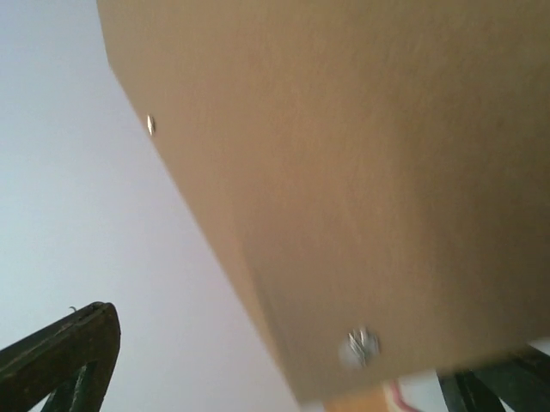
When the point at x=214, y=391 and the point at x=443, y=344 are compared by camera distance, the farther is the point at x=214, y=391.
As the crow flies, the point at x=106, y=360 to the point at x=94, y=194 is 48.7 centimeters.
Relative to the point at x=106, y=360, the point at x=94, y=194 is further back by 42.6 centimeters.
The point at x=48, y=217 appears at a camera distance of 48.7 centimeters.
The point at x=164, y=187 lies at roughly 55.4 centimeters from the camera.
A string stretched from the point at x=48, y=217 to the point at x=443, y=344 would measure 55.0 centimeters.
